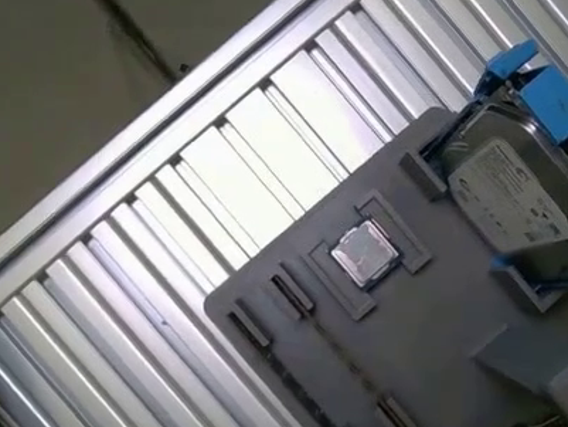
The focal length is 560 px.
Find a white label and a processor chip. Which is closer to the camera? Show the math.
White label: pixel (495, 189), depth ≈ 29.2 cm
Processor chip: pixel (366, 256), depth ≈ 35.6 cm
Compare the depths: 29.2 < 35.6
Answer: white label
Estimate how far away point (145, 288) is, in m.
0.375
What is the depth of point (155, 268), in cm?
37.4
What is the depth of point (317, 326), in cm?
36.6
